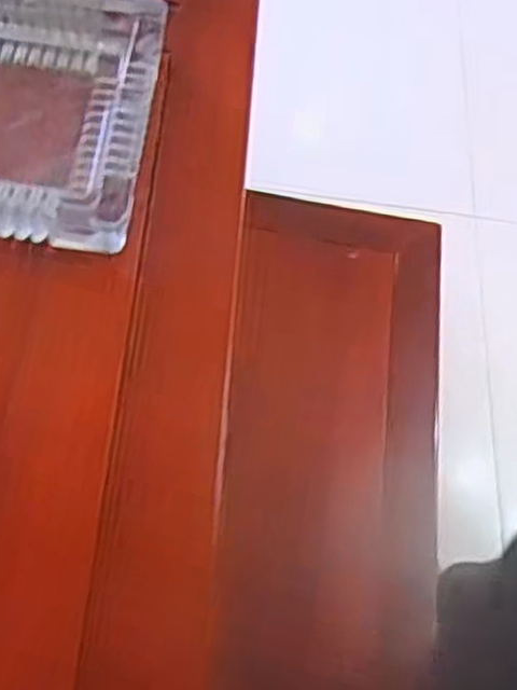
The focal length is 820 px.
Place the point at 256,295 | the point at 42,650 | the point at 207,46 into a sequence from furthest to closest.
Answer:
the point at 256,295 → the point at 207,46 → the point at 42,650

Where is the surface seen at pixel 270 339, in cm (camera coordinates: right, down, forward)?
(1.3, -0.7, 85.5)

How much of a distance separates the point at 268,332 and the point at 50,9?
1.399 ft

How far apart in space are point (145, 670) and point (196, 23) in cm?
45.4

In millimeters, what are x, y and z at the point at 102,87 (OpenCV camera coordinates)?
(-102, -168, 522)

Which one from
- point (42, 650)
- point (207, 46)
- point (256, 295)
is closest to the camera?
point (42, 650)

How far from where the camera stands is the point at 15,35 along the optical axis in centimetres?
53.0

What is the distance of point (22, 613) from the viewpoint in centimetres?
47.8

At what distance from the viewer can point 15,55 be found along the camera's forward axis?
1.747ft

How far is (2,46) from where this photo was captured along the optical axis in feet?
1.739

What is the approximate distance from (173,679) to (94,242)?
29.4cm

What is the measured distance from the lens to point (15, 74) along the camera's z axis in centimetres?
51.9

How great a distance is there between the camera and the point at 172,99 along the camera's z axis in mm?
520

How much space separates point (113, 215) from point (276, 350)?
436 millimetres

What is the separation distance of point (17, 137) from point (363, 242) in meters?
0.448

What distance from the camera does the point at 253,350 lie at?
85.3cm

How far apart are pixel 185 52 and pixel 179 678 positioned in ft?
1.383

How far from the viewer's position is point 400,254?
867mm

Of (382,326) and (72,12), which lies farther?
(382,326)

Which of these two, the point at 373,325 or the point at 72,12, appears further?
the point at 373,325

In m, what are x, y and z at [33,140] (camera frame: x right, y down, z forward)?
(-0.140, -0.127, 0.498)

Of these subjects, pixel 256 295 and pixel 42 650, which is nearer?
pixel 42 650

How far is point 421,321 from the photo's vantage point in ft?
2.877
